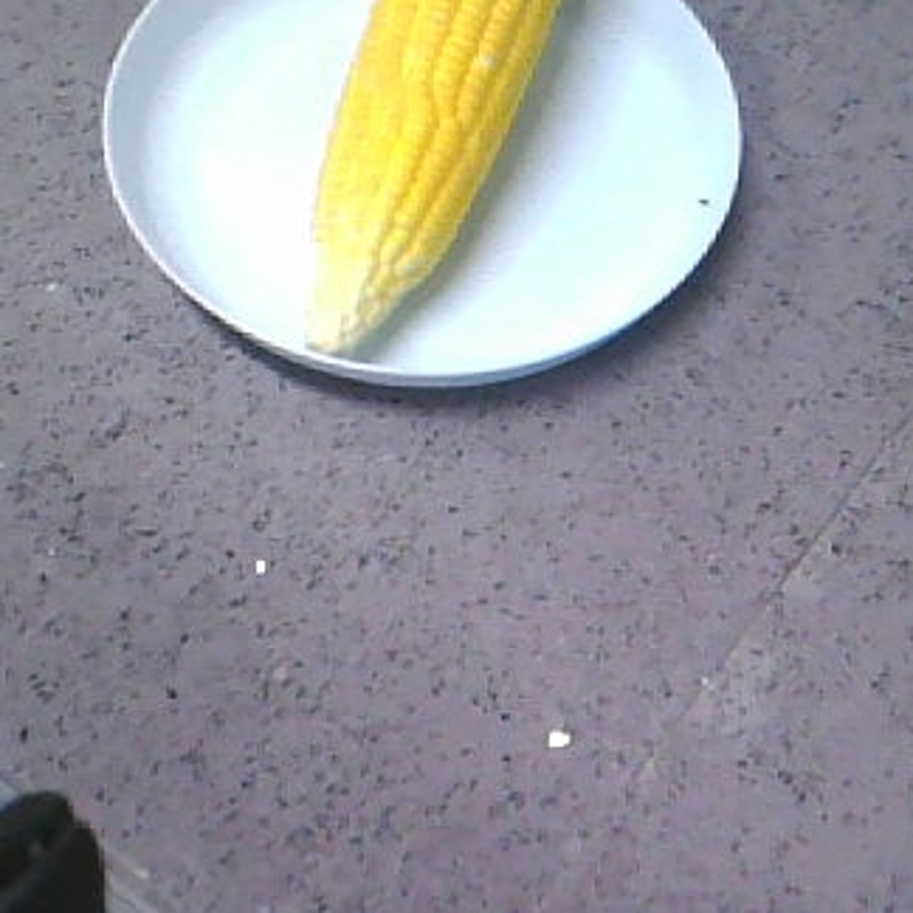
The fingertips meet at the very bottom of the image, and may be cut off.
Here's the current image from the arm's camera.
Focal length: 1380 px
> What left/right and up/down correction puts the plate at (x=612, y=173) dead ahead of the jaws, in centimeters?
right: 1.9 centimetres, up: 1.7 centimetres
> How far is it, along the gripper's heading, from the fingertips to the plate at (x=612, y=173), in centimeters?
33.3 centimetres
